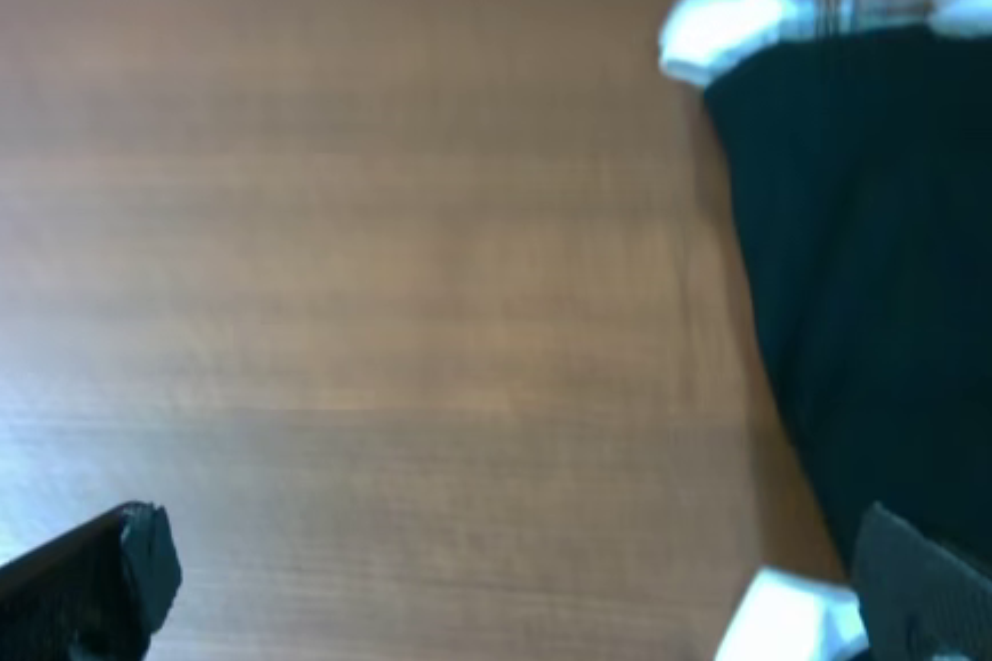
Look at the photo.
the black cloth located at (x=990, y=184) L-R distance from jaws: right 215 millimetres
jaw tips to the black cloth located at (x=990, y=184) forward along the gripper's axis: 251 millimetres
